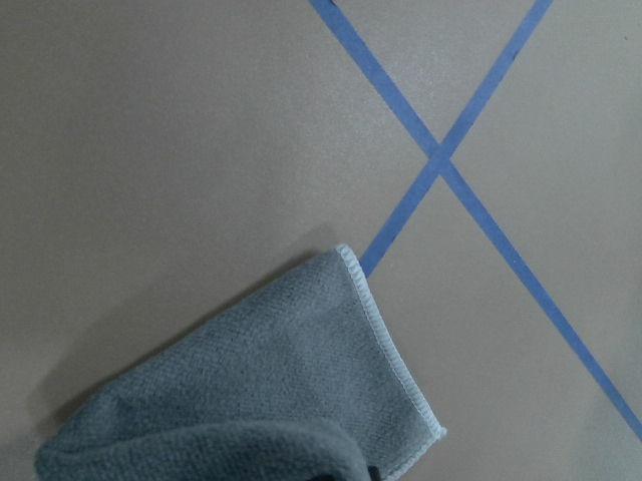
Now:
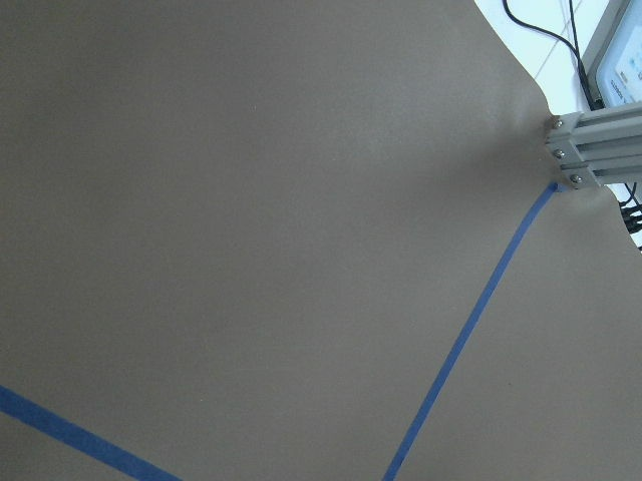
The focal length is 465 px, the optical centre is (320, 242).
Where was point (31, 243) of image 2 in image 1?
out of view
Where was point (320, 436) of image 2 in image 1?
out of view
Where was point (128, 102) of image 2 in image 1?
out of view
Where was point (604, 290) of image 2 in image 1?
out of view
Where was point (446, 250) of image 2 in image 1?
out of view
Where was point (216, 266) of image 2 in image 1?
out of view
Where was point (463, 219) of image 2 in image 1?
out of view
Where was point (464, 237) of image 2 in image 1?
out of view
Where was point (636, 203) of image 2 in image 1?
out of view
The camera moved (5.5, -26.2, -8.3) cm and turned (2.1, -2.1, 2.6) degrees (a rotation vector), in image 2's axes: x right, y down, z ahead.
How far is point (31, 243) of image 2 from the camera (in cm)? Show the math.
In image 1: out of view, so can't triangulate
Estimated depth ≈ 23.0 cm
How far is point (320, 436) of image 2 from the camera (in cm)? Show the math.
In image 1: out of view, so can't triangulate
Estimated depth ≈ 31.1 cm
